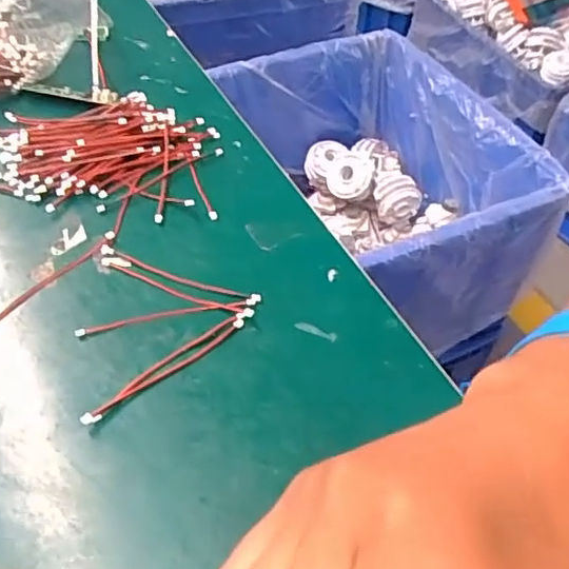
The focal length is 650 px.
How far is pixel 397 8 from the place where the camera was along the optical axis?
1.786m

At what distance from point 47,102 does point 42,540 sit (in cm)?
34.8

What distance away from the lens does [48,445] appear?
1.092 ft

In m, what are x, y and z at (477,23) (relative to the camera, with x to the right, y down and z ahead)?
(0.454, -0.613, 1.547)

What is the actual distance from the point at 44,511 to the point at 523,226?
60.1 centimetres

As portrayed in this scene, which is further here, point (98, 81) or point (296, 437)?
point (98, 81)

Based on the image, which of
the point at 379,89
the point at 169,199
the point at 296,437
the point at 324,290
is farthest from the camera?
the point at 379,89

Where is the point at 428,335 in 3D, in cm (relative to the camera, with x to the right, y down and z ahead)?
(17.6, 6.2, 80.3)

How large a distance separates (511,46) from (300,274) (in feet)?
4.121

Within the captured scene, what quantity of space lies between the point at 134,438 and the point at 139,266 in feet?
0.399

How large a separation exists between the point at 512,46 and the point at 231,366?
132.8cm

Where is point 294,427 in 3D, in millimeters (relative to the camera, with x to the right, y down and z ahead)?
(5, 76, 346)

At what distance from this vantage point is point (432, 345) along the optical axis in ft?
2.712

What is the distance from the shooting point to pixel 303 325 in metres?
0.390

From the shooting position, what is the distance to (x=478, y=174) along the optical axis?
2.808ft

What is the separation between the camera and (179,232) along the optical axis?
43.8cm

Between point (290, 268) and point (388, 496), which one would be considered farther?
point (290, 268)

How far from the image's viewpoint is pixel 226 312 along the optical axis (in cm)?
39.1

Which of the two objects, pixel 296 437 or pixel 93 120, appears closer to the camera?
pixel 296 437

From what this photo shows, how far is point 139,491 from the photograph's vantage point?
1.053 feet

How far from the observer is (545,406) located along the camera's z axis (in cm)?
20.0

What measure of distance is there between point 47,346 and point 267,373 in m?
0.126

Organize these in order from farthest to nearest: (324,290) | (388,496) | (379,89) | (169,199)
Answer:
(379,89), (169,199), (324,290), (388,496)
